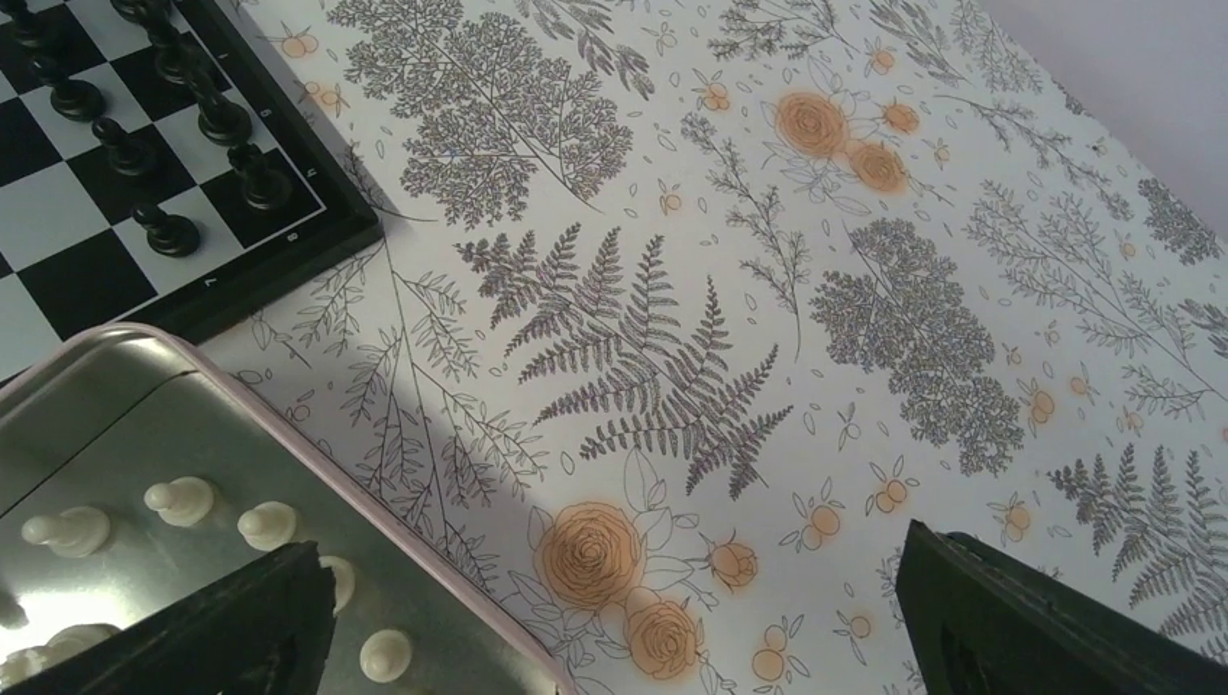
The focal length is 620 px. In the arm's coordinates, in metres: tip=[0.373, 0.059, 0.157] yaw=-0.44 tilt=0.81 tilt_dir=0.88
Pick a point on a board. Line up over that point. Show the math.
Board: pixel (87, 275)
Going straight down, the gripper lands at: (535, 571)
Gap right in the image ≈ -0.162 m
Gap up in the image ≈ 0.095 m
Image right, in the arm's axes = (cos(yaw), sin(yaw)) = (cos(-0.44), sin(-0.44)) = (0.905, -0.426)
Image up, in the arm's axes = (-sin(yaw), cos(yaw)) = (0.426, 0.905)
Move = gap right × image right + gap up × image up = -0.162 × (0.905, -0.426) + 0.095 × (0.426, 0.905) = (-0.106, 0.155) m
New position = tip + move = (0.373, 0.059) + (-0.106, 0.155) = (0.267, 0.214) m
Length of the move = √((-0.106)² + 0.155²) = 0.188 m
Lined up to begin with (within 0.02 m)? 0.188 ≥ 0.02, so no
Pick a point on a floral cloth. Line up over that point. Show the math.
Floral cloth: pixel (782, 300)
Going straight down, the gripper lands at: (535, 571)
Gap right in the image ≈ 0.106 m
Gap up in the image ≈ 0.117 m
Image right, in the arm's axes = (cos(yaw), sin(yaw)) = (cos(-0.44), sin(-0.44)) = (0.905, -0.426)
Image up, in the arm's axes = (-sin(yaw), cos(yaw)) = (0.426, 0.905)
Move = gap right × image right + gap up × image up = 0.106 × (0.905, -0.426) + 0.117 × (0.426, 0.905) = (0.146, 0.061) m
New position = tip + move = (0.373, 0.059) + (0.146, 0.061) = (0.519, 0.120) m
Length of the move = √(0.146² + 0.061²) = 0.158 m
Lined up to begin with (within 0.02 m)? 0.158 ≥ 0.02, so no
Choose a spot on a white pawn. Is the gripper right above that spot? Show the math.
White pawn: pixel (70, 532)
Going straight down, the gripper lands at: (535, 571)
Gap right in the image ≈ -0.147 m
Gap up in the image ≈ 0.010 m
Image right, in the arm's axes = (cos(yaw), sin(yaw)) = (cos(-0.44), sin(-0.44)) = (0.905, -0.426)
Image up, in the arm's axes = (-sin(yaw), cos(yaw)) = (0.426, 0.905)
Move = gap right × image right + gap up × image up = -0.147 × (0.905, -0.426) + 0.010 × (0.426, 0.905) = (-0.129, 0.072) m
New position = tip + move = (0.373, 0.059) + (-0.129, 0.072) = (0.244, 0.131) m
Length of the move = √((-0.129)² + 0.072²) = 0.148 m
Lined up (within 0.02 m)? 0.148 ≥ 0.02, so no
